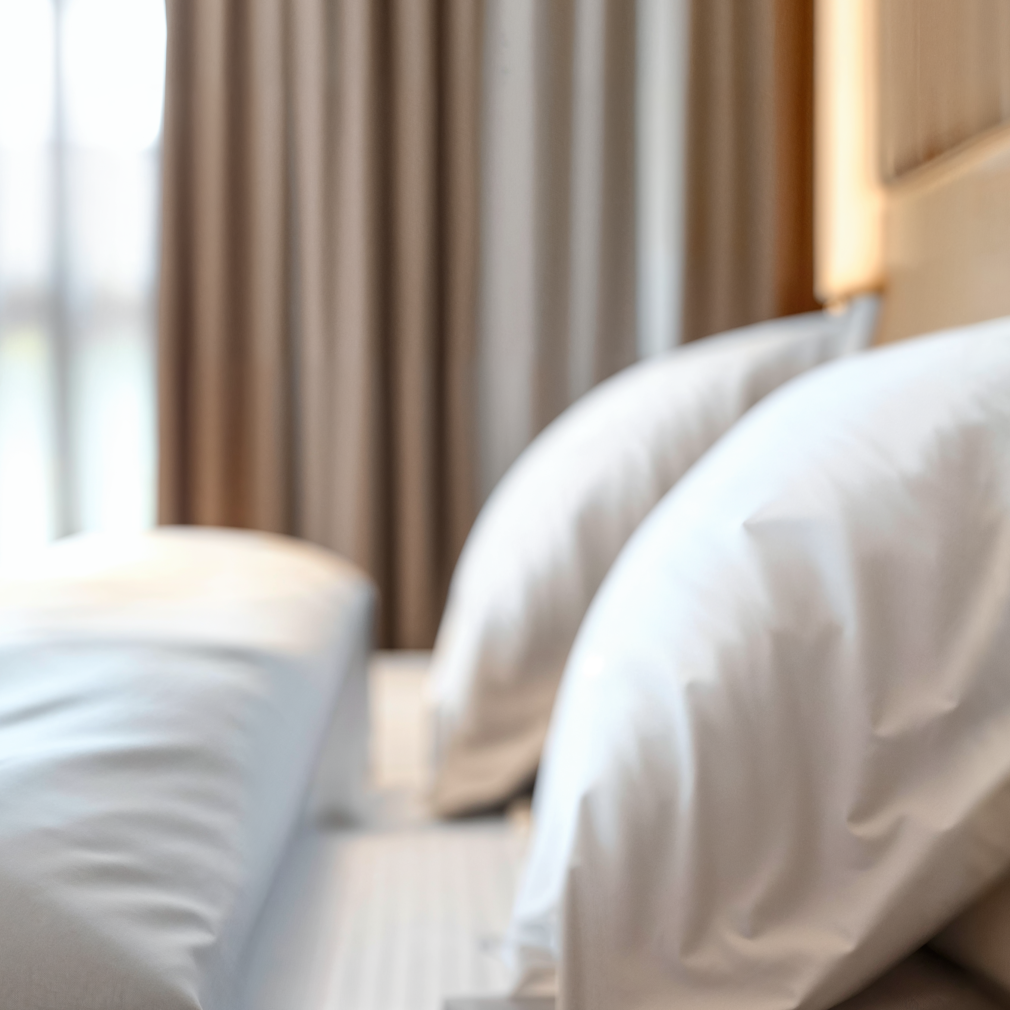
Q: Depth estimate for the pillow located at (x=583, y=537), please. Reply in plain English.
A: Along the camera's viewing axis, the pillow located at (x=583, y=537) is 1.23 metres out.
